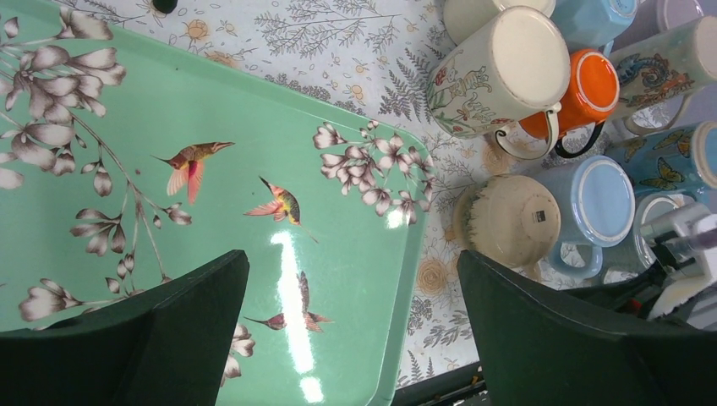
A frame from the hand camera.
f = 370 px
### If the blue mug near column 596, row 199 were slid left in the camera's view with the gripper held still, would the two get closer?
yes

### If I nudge the blue mug near column 596, row 199 horizontally to decrease its separation from the gripper, does it move left or right?
left

